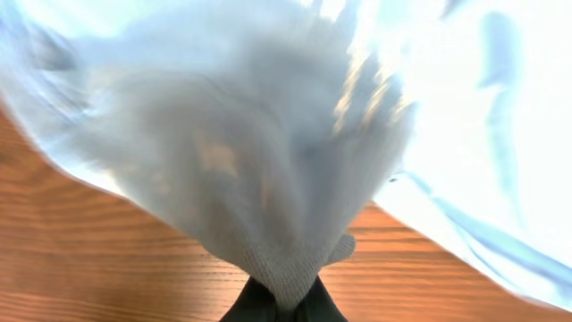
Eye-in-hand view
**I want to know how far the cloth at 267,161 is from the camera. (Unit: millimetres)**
209 millimetres

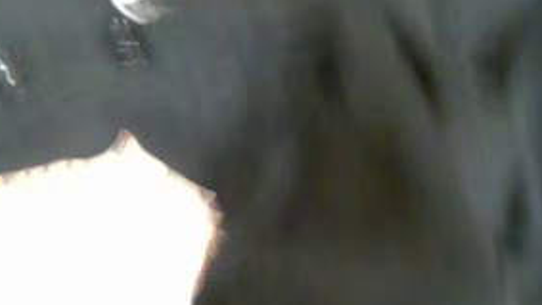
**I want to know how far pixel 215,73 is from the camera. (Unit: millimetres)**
187 millimetres

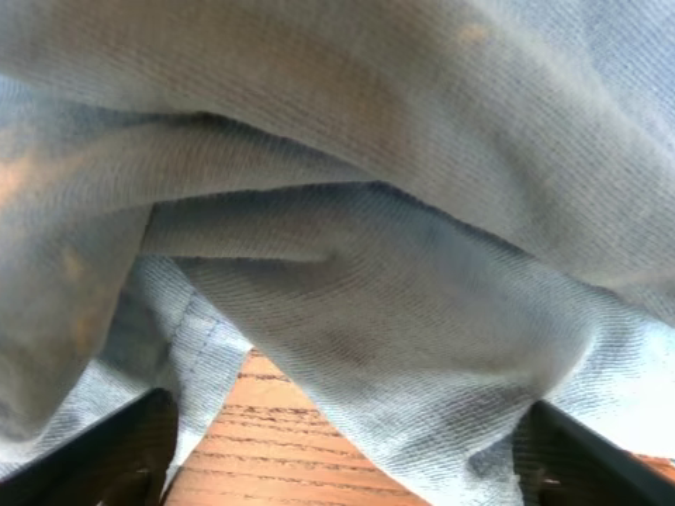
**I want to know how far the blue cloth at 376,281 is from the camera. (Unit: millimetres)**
80 millimetres

